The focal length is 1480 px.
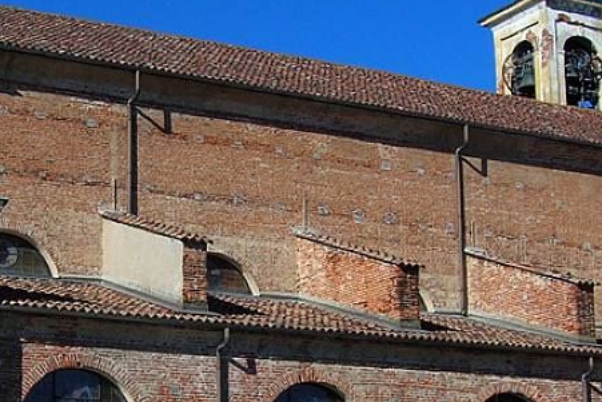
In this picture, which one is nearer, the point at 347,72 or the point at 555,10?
the point at 347,72

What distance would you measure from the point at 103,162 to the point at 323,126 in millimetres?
4673

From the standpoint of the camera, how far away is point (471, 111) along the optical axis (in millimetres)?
30594

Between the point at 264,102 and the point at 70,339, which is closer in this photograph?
the point at 70,339

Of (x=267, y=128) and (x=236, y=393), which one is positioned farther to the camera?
(x=267, y=128)

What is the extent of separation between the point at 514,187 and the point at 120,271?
9336 millimetres

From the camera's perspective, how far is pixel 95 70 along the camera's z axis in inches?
1011

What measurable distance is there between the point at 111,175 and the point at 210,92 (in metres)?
2.61

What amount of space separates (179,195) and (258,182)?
1642 mm

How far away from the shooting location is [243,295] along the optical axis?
85.6 ft

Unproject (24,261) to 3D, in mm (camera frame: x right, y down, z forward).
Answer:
(-4587, 992, 24390)

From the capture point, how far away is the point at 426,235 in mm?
28744

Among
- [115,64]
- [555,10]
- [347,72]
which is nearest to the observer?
[115,64]

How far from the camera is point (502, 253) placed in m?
29.6

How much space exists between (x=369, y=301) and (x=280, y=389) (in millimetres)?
3074

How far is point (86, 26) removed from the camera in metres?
28.0

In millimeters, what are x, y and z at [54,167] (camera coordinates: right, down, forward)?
(-4187, -569, 25013)

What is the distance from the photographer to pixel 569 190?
30928mm

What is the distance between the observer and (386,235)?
28.3 meters

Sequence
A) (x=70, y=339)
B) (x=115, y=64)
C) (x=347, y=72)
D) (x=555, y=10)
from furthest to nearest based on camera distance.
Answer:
(x=555, y=10) > (x=347, y=72) > (x=115, y=64) > (x=70, y=339)

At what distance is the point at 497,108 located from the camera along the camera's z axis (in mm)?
31823

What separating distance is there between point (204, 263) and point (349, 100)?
613cm

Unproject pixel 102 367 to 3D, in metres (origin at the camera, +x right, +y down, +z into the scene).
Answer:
(-2.91, 2.44, 21.47)
